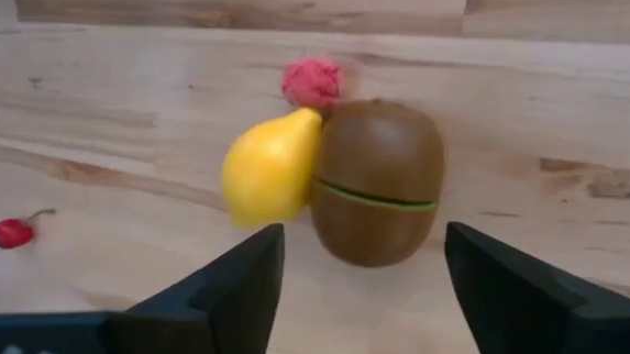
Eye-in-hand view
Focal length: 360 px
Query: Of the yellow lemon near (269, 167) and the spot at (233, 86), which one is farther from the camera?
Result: The spot at (233, 86) is the more distant one.
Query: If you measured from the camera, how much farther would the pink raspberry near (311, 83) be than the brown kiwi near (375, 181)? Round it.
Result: 3 cm.
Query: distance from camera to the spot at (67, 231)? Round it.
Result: About 27 cm.
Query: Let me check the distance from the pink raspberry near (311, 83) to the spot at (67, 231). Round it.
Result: 23 cm or so.
